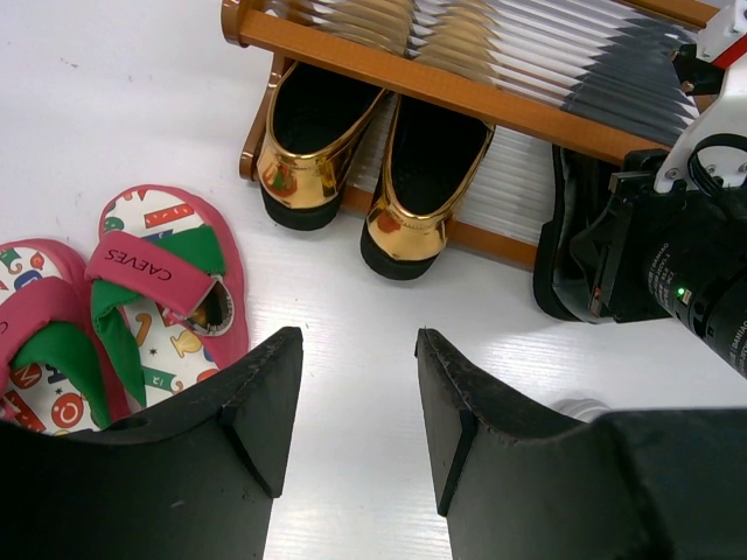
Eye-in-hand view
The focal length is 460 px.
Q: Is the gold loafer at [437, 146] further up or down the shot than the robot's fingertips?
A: up
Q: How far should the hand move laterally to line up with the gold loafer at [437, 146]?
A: 5.3 centimetres to the right
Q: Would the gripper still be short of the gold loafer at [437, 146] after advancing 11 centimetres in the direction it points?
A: yes
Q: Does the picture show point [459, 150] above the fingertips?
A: yes
